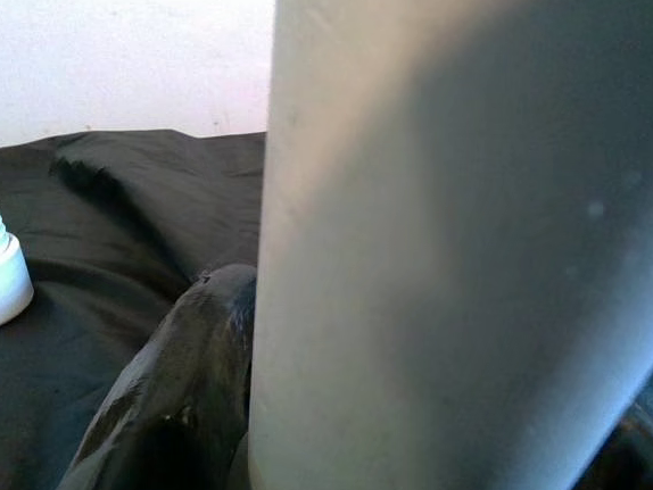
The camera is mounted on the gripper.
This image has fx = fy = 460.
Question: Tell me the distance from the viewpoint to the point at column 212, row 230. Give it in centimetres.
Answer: About 28.9 cm from the camera.

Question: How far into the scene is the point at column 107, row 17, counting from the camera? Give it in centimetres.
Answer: Estimated at 45.2 cm.

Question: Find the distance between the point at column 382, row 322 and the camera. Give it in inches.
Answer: It's about 2.3 in away.

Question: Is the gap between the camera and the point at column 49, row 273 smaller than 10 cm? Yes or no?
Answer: No

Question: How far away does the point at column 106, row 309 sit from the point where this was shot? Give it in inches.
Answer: Approximately 8.9 in.

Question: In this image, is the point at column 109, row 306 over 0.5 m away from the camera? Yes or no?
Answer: No

